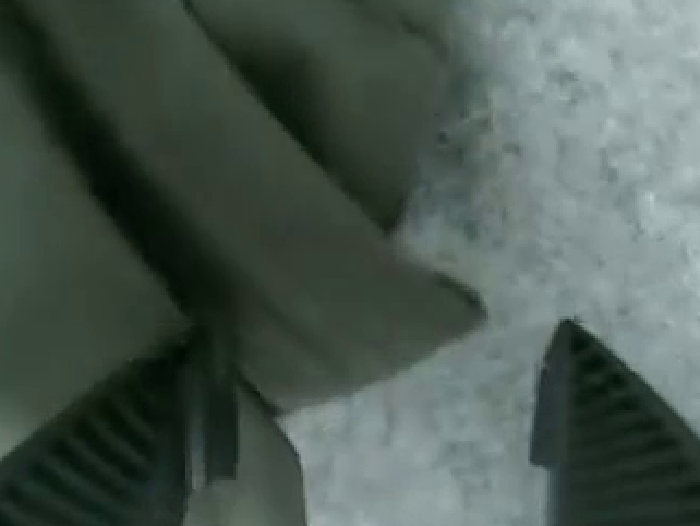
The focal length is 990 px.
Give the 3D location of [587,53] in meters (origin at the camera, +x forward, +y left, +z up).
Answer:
(0.123, -0.029, 0.026)

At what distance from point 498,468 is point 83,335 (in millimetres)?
66

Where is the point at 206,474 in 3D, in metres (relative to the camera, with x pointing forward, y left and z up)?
(0.122, 0.018, -0.026)

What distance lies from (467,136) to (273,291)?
0.105 feet

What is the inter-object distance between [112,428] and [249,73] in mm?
46

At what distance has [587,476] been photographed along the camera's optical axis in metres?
0.101

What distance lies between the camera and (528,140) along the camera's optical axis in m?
0.128

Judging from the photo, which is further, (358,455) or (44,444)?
(358,455)

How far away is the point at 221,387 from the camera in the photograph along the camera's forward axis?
12.1 cm

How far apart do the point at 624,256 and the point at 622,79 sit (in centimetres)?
2.5

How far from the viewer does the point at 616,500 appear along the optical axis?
0.318ft

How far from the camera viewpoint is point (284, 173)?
12.4cm

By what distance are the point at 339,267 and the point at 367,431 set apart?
3.4cm

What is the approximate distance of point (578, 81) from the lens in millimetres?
124

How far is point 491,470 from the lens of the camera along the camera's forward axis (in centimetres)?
15.5

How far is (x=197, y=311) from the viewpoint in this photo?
0.442ft

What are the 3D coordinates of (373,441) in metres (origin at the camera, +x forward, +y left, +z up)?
(0.152, -0.003, -0.027)

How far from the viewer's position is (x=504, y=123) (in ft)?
0.416

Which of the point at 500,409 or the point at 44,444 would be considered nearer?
the point at 44,444
